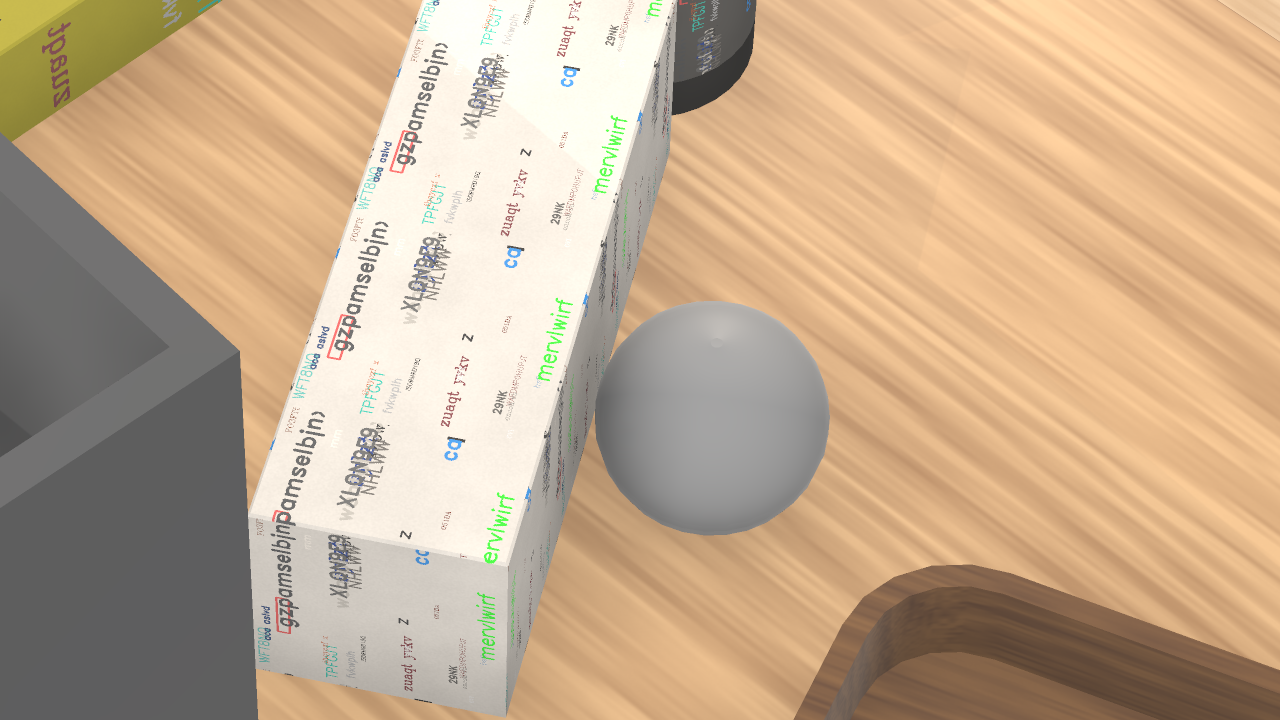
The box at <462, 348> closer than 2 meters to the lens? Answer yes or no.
Yes
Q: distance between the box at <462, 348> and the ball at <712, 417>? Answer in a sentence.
I'd say 0.07 meters.
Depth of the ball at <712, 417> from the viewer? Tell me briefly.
Approximately 1.41 meters.
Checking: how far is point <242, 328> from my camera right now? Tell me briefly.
1.51 meters, roughly.
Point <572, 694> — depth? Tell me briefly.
About 1.43 meters from the camera.
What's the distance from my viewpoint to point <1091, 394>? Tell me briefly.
Depth: 1.50 meters.
